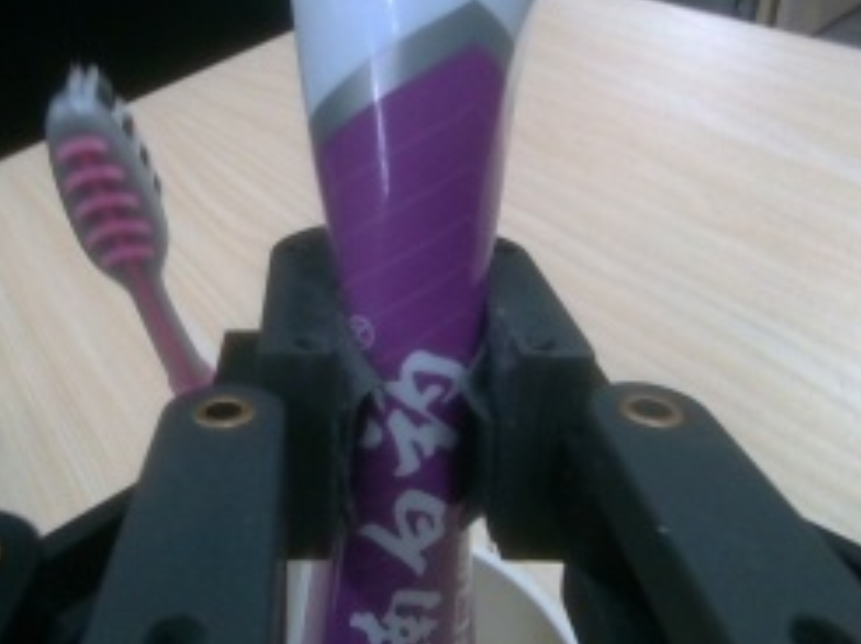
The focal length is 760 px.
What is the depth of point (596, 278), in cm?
31.9
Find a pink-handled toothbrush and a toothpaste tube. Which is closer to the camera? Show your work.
Pink-handled toothbrush: at (106, 183), depth ≈ 10.6 cm
Toothpaste tube: at (400, 145), depth ≈ 7.8 cm
Depths: 7.8 < 10.6
Closer: toothpaste tube
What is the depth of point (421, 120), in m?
0.078
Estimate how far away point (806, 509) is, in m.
0.229
